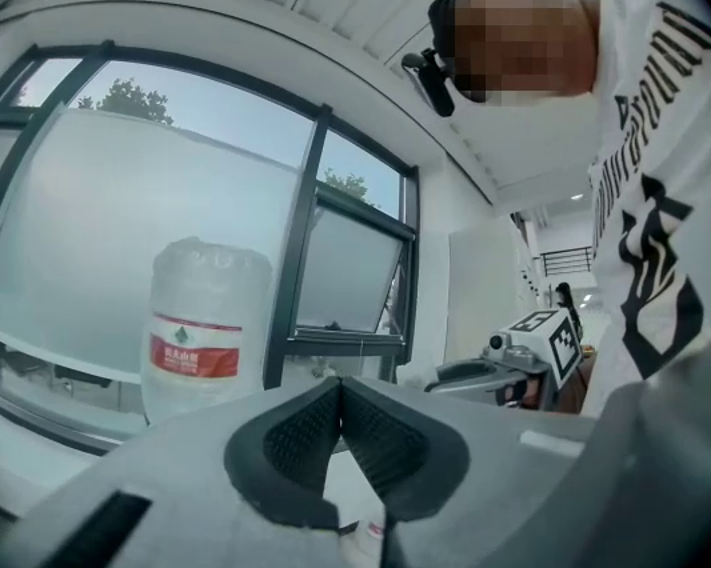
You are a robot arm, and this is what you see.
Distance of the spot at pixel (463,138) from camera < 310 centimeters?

Yep.

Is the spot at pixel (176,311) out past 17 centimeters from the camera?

Yep.

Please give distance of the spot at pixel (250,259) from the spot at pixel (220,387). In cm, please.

26.2 centimeters.

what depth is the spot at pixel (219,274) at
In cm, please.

32.9 centimeters.

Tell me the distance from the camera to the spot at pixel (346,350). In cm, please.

110.0 centimeters.

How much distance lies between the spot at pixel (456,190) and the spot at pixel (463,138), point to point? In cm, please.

60.1 centimeters.

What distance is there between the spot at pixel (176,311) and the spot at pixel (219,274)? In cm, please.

10.5 centimeters.

